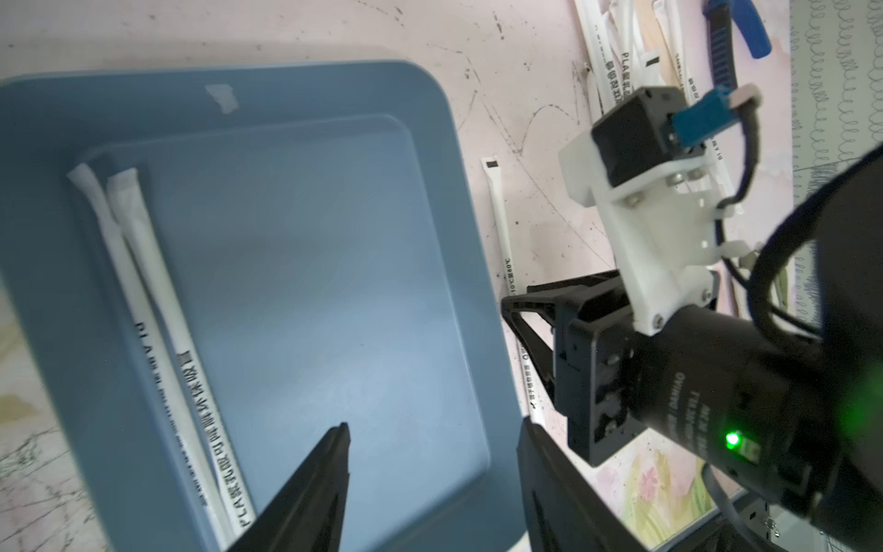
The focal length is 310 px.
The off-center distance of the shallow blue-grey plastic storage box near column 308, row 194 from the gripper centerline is 7.3cm left.
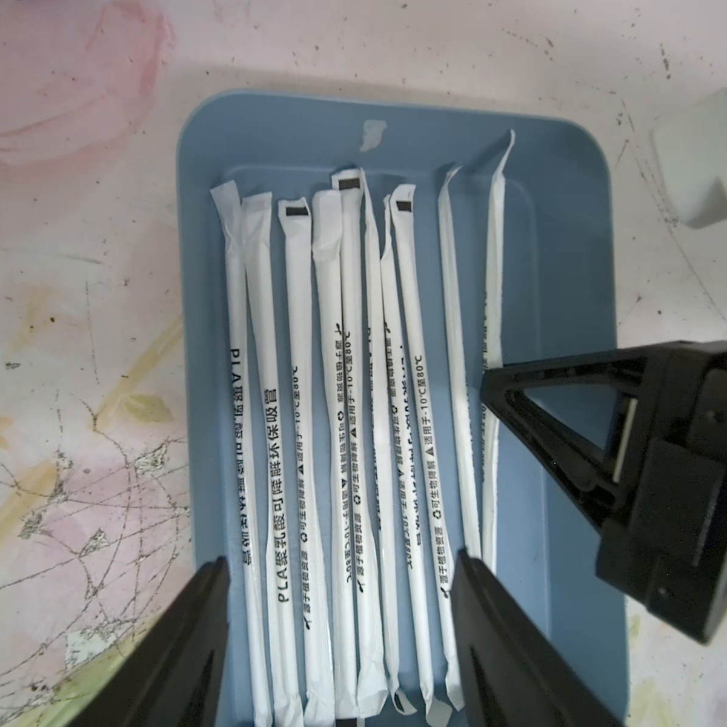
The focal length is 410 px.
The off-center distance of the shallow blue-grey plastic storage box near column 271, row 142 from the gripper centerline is 3.1cm left.
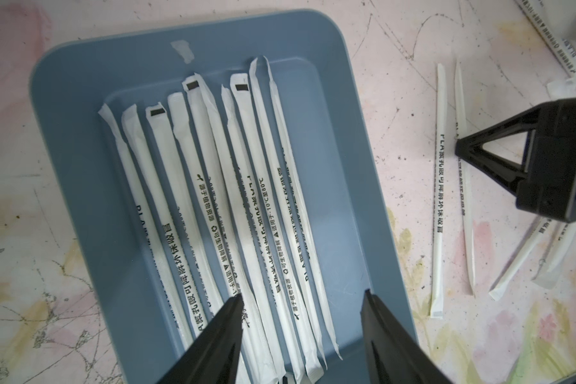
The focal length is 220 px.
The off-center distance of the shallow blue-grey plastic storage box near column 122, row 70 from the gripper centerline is 11.8cm left.
